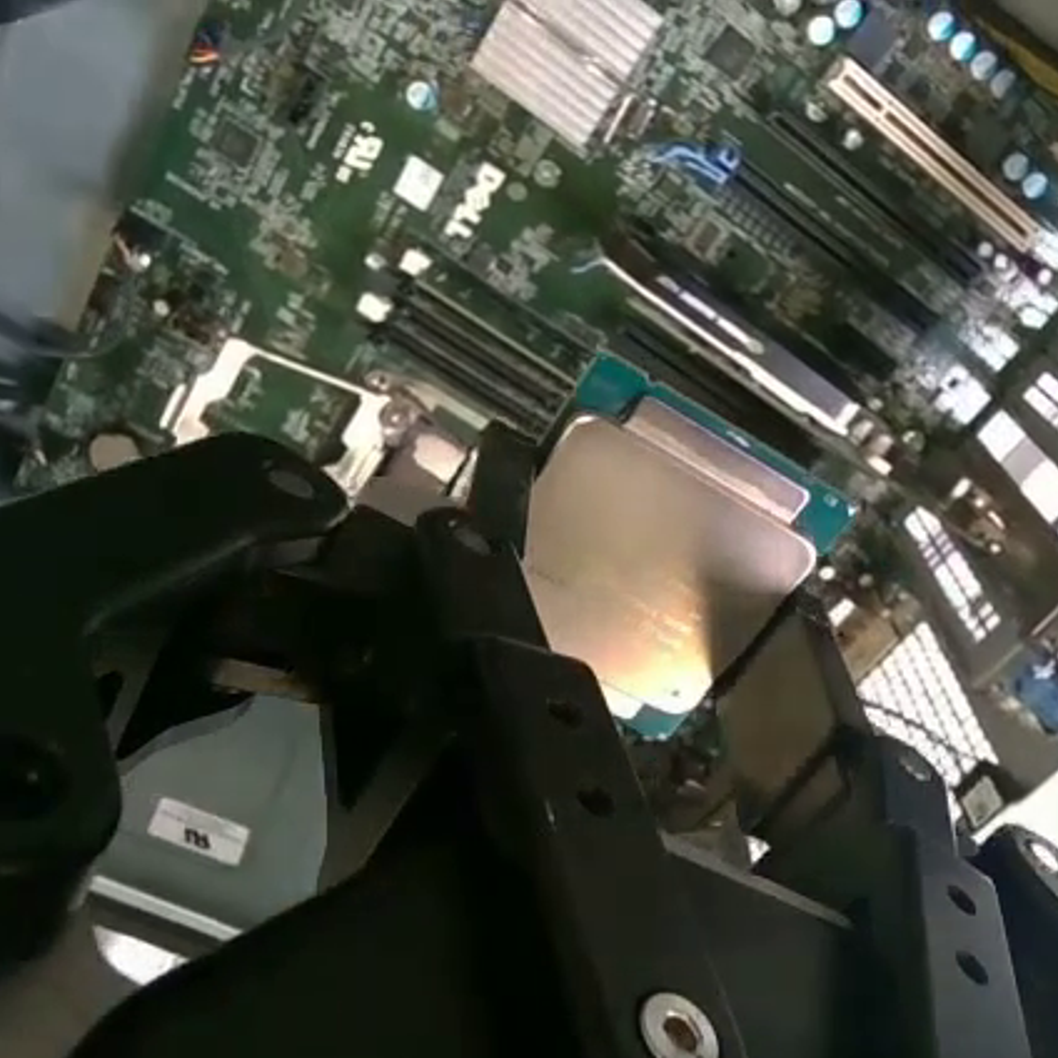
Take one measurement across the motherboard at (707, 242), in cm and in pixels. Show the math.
Real span ~ 30.5 cm
Opposite edges: (113, 237), (1031, 246)
Apparent span = sqrt((1031 - 113)**2 + (246 - 237)**2) = 918 px
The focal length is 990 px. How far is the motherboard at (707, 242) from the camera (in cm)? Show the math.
Distance = focal length * real span / apparent span = 990 * 30.5 / 918 = 32.9 cm
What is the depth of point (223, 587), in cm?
9.4
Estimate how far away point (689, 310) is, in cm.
27.5
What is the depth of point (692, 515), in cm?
13.9
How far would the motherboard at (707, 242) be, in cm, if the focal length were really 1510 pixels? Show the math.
Distance = focal length * real span / apparent span = 1510 * 30.5 / 918 = 50.2 cm
